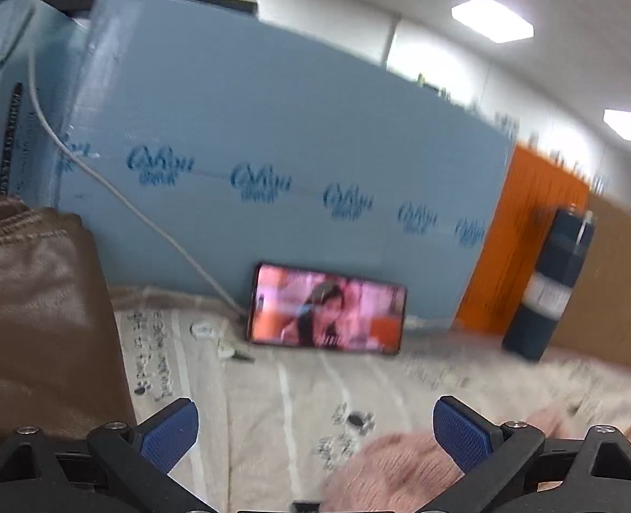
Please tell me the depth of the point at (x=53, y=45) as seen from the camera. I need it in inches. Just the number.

11.6

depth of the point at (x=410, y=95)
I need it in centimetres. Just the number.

35.9

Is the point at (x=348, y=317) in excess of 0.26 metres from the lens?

yes

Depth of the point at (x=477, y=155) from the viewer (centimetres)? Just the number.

41.4

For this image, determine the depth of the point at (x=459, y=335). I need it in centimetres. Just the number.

51.0

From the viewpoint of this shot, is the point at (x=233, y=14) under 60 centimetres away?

yes

